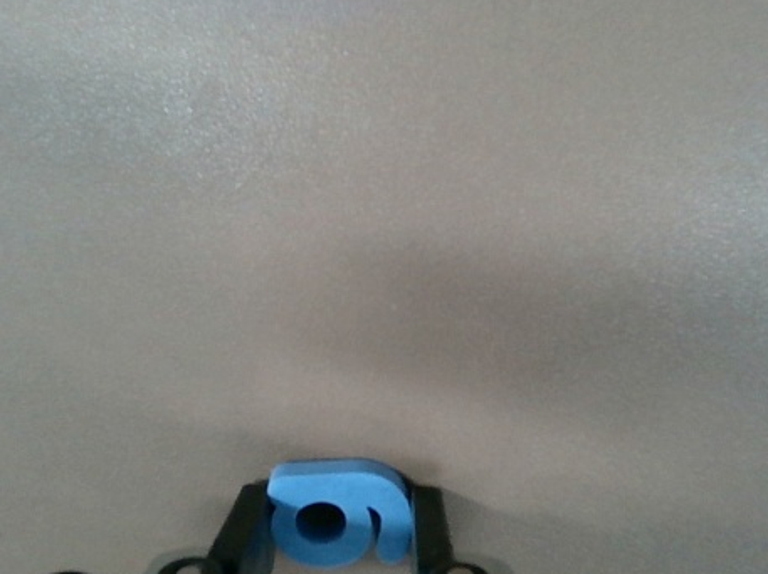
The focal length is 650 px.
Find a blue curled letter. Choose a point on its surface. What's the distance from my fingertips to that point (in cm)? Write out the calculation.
Where the fingertips would meet: at (340, 543), depth ≈ 16.4 cm
Blue curled letter: at (333, 504), depth ≈ 15.7 cm
Ahead = object depth - fingertip depth = 15.7 - 16.4 = -0.7 cm
Right of the fingertips ≈ -0.1 cm
Down from the fingertips ≈ -1.2 cm
Distance = √(ahead² + right² + down²) = √((-0.7)² + (-0.1)² + (-1.2)²) = 1.4 cm
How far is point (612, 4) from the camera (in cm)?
13.6
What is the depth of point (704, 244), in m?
0.142
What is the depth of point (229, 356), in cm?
15.5
